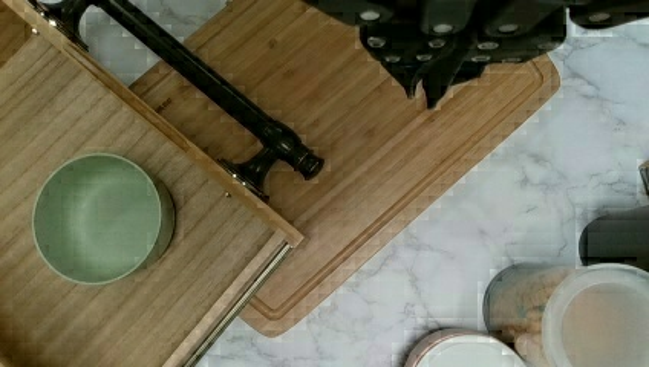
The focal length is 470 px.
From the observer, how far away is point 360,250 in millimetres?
470

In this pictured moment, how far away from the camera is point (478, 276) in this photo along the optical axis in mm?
482

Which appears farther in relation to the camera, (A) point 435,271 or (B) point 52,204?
(A) point 435,271

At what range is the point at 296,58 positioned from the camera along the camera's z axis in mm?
495

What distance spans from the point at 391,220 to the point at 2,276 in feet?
1.270

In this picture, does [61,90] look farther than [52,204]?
Yes

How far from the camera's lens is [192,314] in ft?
1.482

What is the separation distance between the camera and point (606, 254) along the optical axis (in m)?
0.448

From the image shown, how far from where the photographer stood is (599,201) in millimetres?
490

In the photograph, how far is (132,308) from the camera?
0.458 m

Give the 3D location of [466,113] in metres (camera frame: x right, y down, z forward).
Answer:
(0.138, -0.067, 0.486)

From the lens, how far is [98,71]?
399 mm

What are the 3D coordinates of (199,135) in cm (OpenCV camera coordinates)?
(-13.6, -4.5, 48.6)

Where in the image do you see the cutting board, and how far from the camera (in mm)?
(398,153), 482 mm

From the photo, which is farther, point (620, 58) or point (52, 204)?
point (620, 58)

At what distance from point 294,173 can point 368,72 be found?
0.428ft

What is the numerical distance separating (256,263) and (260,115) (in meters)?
0.129

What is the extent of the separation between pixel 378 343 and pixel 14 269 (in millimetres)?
367

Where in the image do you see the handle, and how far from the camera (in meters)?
(207,84), 0.418 meters
